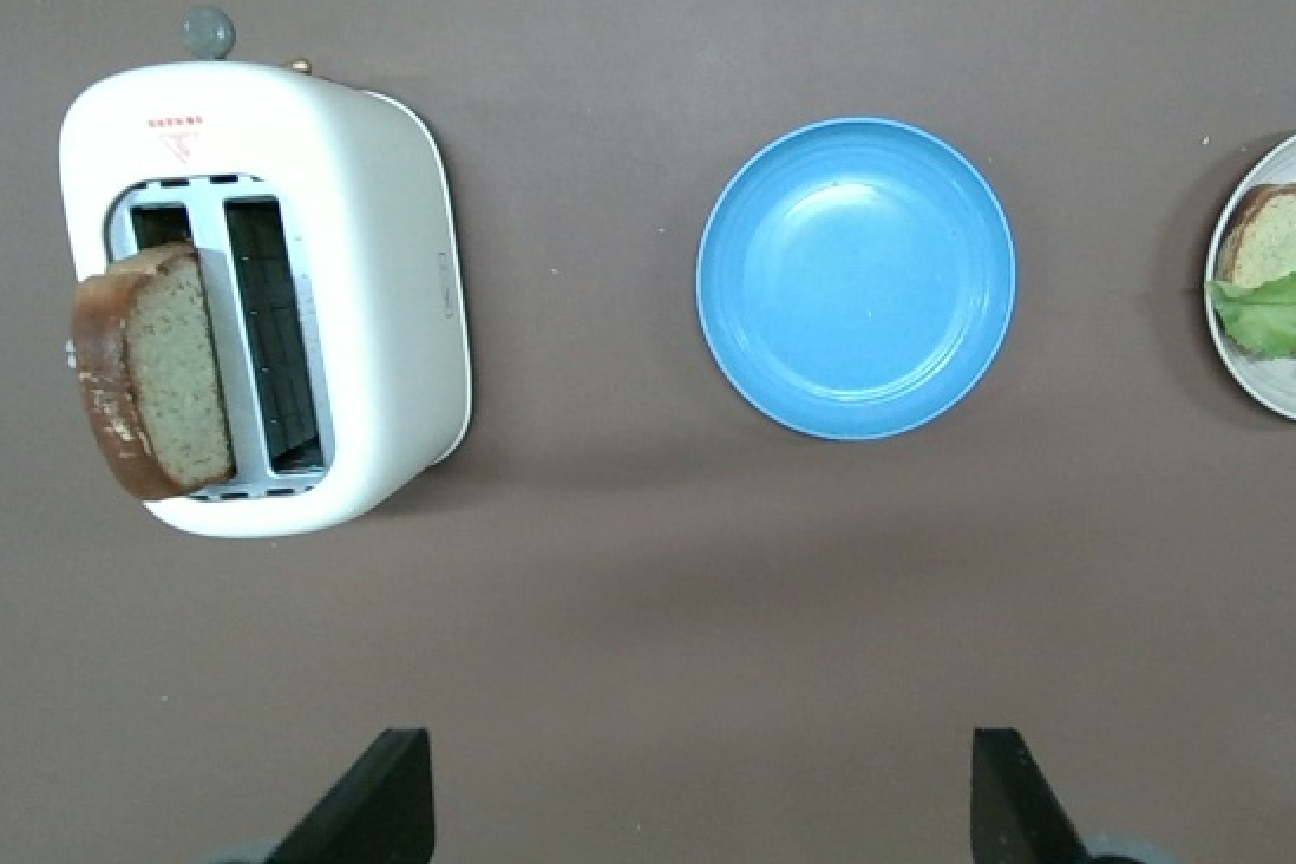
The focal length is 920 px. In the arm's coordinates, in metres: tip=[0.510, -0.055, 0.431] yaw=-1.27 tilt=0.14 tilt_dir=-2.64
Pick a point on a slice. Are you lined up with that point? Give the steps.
Slice: pixel (145, 345)
Spot straight below the gripper: (727, 353)
Offset right in the image ≈ -0.237 m
Offset up in the image ≈ 0.043 m
Image right, in the arm's axes = (cos(yaw), sin(yaw)) = (cos(-1.27), sin(-1.27)) = (0.296, -0.955)
Image up, in the arm's axes = (-sin(yaw), cos(yaw)) = (0.955, 0.296)
Move = offset right × image right + offset up × image up = -0.237 × (0.296, -0.955) + 0.043 × (0.955, 0.296) = (-0.029, 0.239) m
Goal = tip + move = (0.510, -0.055) + (-0.029, 0.239) = (0.481, 0.184) m
Length of the move = √((-0.029)² + 0.239²) = 0.241 m
Lined up (within 0.02 m)? 0.241 ≥ 0.02, so no
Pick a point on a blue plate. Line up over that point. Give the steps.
Blue plate: pixel (858, 267)
Spot straight below the gripper: (727, 353)
Offset right in the image ≈ 0.084 m
Offset up in the image ≈ 0.049 m
Image right, in the arm's axes = (cos(yaw), sin(yaw)) = (cos(-1.27), sin(-1.27)) = (0.296, -0.955)
Image up, in the arm's axes = (-sin(yaw), cos(yaw)) = (0.955, 0.296)
Move = offset right × image right + offset up × image up = 0.084 × (0.296, -0.955) + 0.049 × (0.955, 0.296) = (0.072, -0.066) m
Goal = tip + move = (0.510, -0.055) + (0.072, -0.066) = (0.582, -0.121) m
Length of the move = √(0.072² + (-0.066)²) = 0.098 m
Lined up before the move (within 0.02 m)? 0.098 ≥ 0.02, so no
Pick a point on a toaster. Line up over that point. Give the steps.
Toaster: pixel (300, 180)
Spot straight below the gripper: (727, 353)
Offset right in the image ≈ -0.188 m
Offset up in the image ≈ 0.109 m
Image right, in the arm's axes = (cos(yaw), sin(yaw)) = (cos(-1.27), sin(-1.27)) = (0.296, -0.955)
Image up, in the arm's axes = (-sin(yaw), cos(yaw)) = (0.955, 0.296)
Move = offset right × image right + offset up × image up = -0.188 × (0.296, -0.955) + 0.109 × (0.955, 0.296) = (0.048, 0.212) m
Goal = tip + move = (0.510, -0.055) + (0.048, 0.212) = (0.558, 0.157) m
Length of the move = √(0.048² + 0.212²) = 0.217 m
Lined up before the move (within 0.02 m)? 0.217 ≥ 0.02, so no
